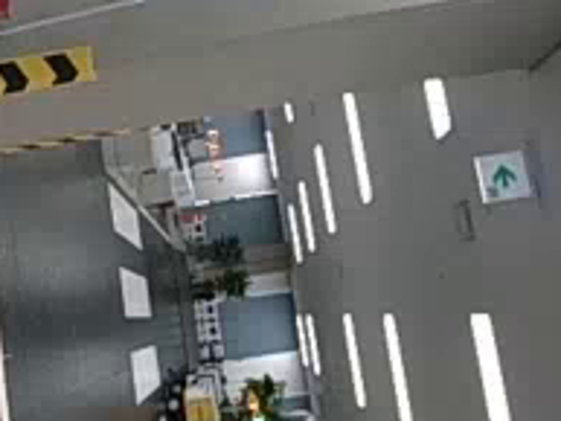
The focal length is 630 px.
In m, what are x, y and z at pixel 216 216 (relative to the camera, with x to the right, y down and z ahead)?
(-1.385, 0.128, 13.222)

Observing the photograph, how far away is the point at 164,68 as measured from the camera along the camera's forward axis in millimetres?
2347

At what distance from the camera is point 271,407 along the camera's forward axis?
972.7 cm

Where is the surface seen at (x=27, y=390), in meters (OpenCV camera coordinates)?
(-1.374, 0.981, 3.222)

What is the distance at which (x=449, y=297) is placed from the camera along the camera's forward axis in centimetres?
472.7

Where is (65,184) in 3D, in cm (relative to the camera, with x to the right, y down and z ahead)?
(-170.9, -21.1, 482.2)

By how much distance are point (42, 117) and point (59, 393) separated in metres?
2.049

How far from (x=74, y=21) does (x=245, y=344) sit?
11.081 metres

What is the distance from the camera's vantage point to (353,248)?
798.0 cm

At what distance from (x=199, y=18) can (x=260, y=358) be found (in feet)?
36.358

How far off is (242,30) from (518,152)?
5.327 feet

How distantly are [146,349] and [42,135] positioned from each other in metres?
5.503

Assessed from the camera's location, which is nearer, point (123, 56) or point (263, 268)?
point (123, 56)

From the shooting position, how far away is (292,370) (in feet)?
41.677

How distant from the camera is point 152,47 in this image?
88.31 inches

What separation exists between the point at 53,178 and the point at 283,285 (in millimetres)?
8800

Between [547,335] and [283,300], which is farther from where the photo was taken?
[283,300]

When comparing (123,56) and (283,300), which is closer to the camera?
(123,56)

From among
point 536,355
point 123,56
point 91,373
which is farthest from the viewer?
point 91,373

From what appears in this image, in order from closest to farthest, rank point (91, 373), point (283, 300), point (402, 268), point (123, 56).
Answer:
point (123, 56) < point (91, 373) < point (402, 268) < point (283, 300)

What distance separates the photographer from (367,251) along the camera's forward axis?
7.166 m

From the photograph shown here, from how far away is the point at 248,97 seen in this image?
283.5 cm

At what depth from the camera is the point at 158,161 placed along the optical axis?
27.163ft
